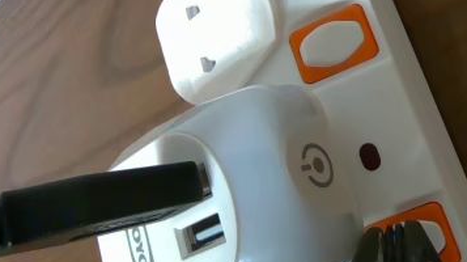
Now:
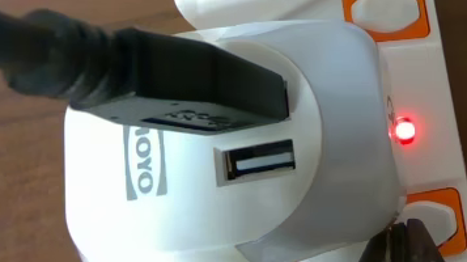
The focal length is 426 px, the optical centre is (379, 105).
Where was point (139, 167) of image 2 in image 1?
[137, 250]
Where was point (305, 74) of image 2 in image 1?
[214, 151]
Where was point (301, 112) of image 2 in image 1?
[217, 186]
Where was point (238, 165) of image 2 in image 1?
[197, 237]
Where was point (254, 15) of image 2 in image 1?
[230, 82]
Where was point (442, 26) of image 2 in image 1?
[412, 30]
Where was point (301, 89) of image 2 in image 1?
[212, 167]
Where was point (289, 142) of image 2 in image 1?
[217, 214]
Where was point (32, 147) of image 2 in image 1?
hidden
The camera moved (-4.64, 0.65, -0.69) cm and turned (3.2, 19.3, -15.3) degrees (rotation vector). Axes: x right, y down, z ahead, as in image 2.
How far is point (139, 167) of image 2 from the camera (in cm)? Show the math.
In image 1: (137, 250)
Lens distortion: small
Without the rotation = (137, 250) rotated by (-3.2, -19.3, 15.3) degrees = (-168, 214)
Parallax in x = -168 − 139 = -307 px
Pixels from centre = -168 − 379 = -547 px
Depth = (focal length × move right − pixels from centre × move ahead) ÷ parallax = (426 × (-4.64) − (-547) × (-0.69)) ÷ (-307) = (-1976.64 − 377.43) ÷ (-307) = -2354.07 ÷ (-307) = 7.7 cm
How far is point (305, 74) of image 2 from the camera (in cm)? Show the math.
In image 1: (214, 151)
Lens distortion: small
Without the rotation = (214, 151) rotated by (-3.2, -19.3, 15.3) degrees = (3, 110)
Parallax in x = 3 − 305 = -302 px
Pixels from centre = 3 − 379 = -376 px
Depth = (focal length × move right − pixels from centre × move ahead) ÷ parallax = (426 × (-4.64) − (-376) × (-0.69)) ÷ (-302) = (-1976.64 − 259.44) ÷ (-302) = -2236.08 ÷ (-302) = 7.4 cm
